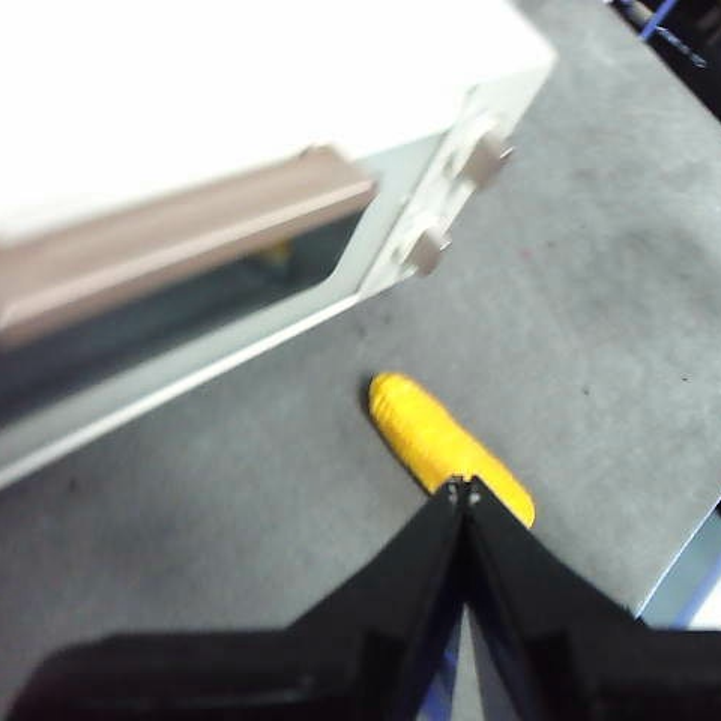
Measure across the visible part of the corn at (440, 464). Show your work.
Actual span ~ 4.2 cm
Opposite edges: (421, 485), (469, 435)
Span in pixels = sqrt((469 - 421)**2 + (485 - 435)**2) = 69 px
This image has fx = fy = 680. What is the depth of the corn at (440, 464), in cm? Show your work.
Distance from the camera = focal length * actual span / span in pixels = 680 * 4.2 / 69 = 41.4 cm
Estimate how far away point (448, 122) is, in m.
0.321
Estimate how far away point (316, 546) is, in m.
0.376
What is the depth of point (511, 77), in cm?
32.7
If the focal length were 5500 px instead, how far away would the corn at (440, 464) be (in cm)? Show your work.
Distance from the camera = focal length * actual span / span in pixels = 5500 * 4.2 / 69 = 334.8 cm
